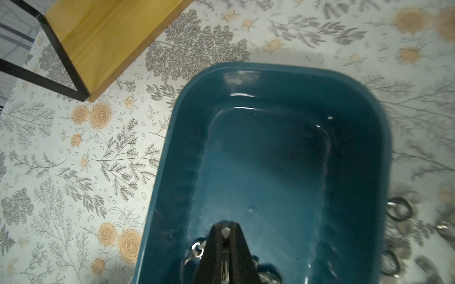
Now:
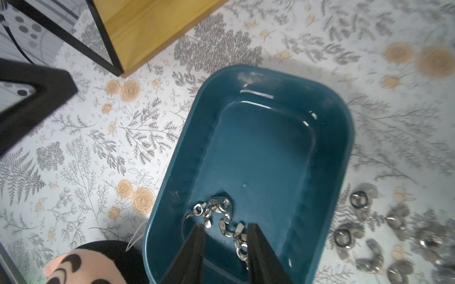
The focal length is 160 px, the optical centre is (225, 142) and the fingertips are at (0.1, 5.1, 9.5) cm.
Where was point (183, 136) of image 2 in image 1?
[164, 159]
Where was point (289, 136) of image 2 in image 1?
[296, 141]
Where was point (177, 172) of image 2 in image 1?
[166, 206]
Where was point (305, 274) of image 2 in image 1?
out of view
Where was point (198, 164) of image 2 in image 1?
[191, 192]
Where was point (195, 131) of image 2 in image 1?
[180, 152]
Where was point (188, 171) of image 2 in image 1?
[181, 202]
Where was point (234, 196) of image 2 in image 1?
[240, 226]
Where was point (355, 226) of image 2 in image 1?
[398, 242]
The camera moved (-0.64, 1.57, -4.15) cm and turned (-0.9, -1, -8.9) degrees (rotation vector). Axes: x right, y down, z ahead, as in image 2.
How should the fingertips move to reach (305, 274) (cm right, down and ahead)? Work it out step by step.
Match in image 1: out of view, so can't triangulate
Depth ≈ 14.0 cm
Right of the camera ≈ 7.1 cm
Down from the camera ≈ 10.8 cm
Offset = (right, down, depth) − fingertips = (7.1, 10.8, 14.0) − (0.1, 5.1, 9.5) = (7.0, 5.7, 4.5) cm
Between the fingers? no
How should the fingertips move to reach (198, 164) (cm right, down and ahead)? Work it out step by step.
Match in image 1: (191, 192)
Lens distortion: small
With the camera's turn undone = (191, 192) rotated by (0.9, 1, 8.9) degrees = (187, 183)
Parallax in y = 183 − 164 = 19 px
Pixels from centre = 183 − 142 = 41 px
Depth = (focal length × move down − pixels from centre × move ahead) / parallax = (160 × 1.57 − 41 × (-4.15)) / 19 = (251.2 − (-170.15)) / 19 = 421.35 / 19 = 22.2 cm
Right of the camera ≈ -3.7 cm
Down from the camera ≈ 2.8 cm
Offset = (right, down, depth) − fingertips = (-3.7, 2.8, 22.2) − (0.1, 5.1, 9.5) = (-3.8, -2.3, 12.7) cm
Between the fingers? no
